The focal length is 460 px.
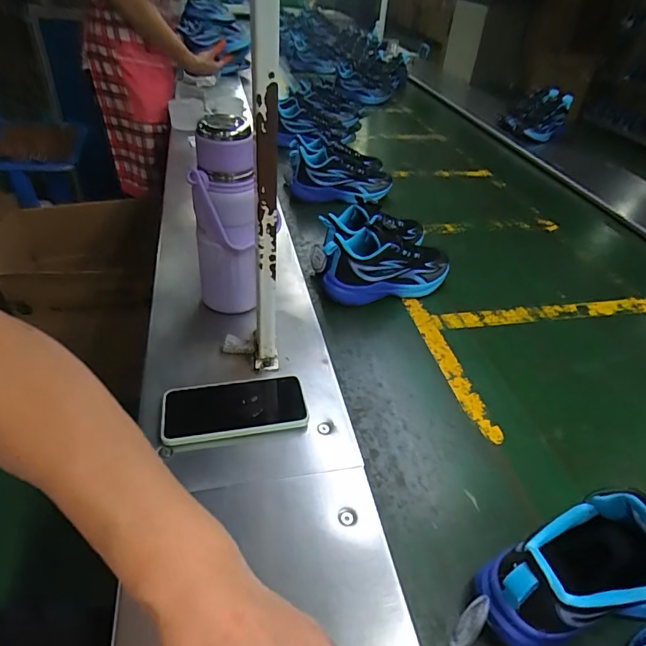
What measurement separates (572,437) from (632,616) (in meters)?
0.208

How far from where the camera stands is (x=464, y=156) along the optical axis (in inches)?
56.18

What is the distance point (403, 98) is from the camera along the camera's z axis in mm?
2167

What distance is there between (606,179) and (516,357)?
1387 mm

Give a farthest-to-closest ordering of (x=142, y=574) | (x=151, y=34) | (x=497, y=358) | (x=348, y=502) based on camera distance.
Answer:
(x=151, y=34) > (x=497, y=358) > (x=348, y=502) > (x=142, y=574)

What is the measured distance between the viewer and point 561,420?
59.2 cm

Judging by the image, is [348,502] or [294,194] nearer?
[348,502]

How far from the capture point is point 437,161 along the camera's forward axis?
1462mm

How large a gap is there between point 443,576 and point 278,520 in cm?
16.5

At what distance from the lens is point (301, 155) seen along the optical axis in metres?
1.032

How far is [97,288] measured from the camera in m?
1.120

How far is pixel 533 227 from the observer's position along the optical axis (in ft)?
3.339

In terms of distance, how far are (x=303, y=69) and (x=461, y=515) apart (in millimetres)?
1944

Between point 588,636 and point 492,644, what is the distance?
0.282 ft

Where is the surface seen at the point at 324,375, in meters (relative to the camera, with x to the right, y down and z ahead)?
(0.001, 0.067, 0.594)

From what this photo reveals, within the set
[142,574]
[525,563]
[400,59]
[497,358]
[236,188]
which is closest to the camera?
[142,574]

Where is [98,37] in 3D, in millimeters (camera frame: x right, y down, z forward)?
(-563, -717, 1159)

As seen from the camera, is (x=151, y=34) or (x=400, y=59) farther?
(x=400, y=59)

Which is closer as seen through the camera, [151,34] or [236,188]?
[236,188]

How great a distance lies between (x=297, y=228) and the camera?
3.177 feet

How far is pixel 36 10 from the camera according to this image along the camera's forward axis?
1.537 metres

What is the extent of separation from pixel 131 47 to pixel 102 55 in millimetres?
86

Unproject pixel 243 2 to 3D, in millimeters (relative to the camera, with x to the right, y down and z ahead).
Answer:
(-403, -1627, 2343)
